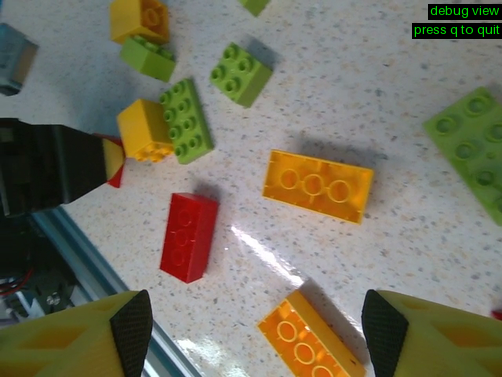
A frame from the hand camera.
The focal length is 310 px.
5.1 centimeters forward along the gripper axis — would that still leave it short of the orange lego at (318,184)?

Yes.

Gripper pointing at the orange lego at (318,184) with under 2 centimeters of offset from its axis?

No.

